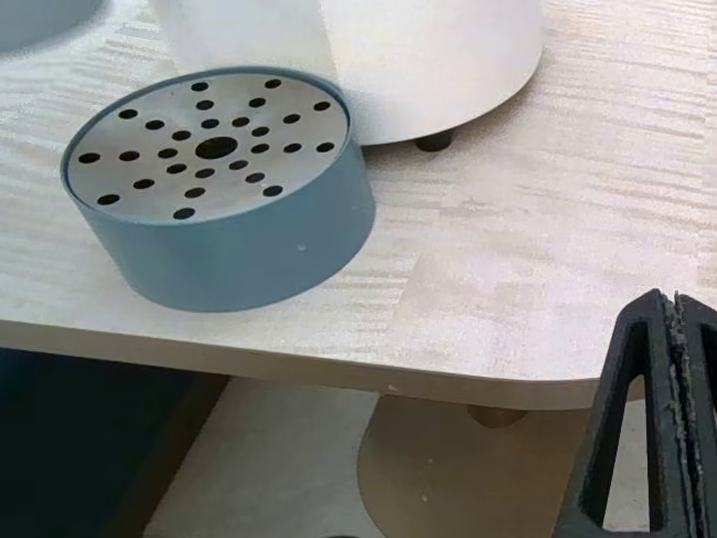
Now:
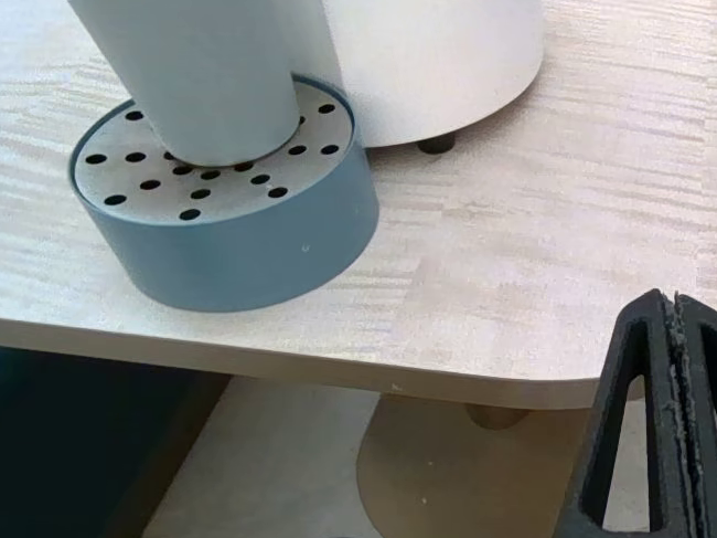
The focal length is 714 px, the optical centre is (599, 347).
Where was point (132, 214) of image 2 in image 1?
[125, 214]
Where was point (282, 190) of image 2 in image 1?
[277, 188]
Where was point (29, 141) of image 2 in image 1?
[22, 139]
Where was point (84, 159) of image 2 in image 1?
[77, 158]
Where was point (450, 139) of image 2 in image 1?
[447, 137]
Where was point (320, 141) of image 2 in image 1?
[315, 139]
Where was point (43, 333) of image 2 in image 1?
[37, 333]
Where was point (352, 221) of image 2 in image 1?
[348, 220]
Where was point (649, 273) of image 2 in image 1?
[649, 272]
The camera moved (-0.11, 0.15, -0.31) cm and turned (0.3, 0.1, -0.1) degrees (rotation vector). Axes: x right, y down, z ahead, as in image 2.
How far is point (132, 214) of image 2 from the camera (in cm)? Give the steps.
Same point in image 1: (125, 214)
Lens distortion: small
Corrected for the turn = (125, 214) rotated by (-0.3, -0.1, 0.1) degrees = (124, 217)
Parallax in x = 124 - 132 = -8 px, too small to triangulate
Estimated depth ≈ 28.4 cm
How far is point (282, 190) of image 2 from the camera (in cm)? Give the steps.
Same point in image 1: (277, 188)
Lens distortion: small
Corrected for the turn = (277, 188) rotated by (-0.3, -0.1, 0.1) degrees = (276, 191)
Parallax in x = 276 - 282 = -6 px, too small to triangulate
Estimated depth ≈ 29.9 cm
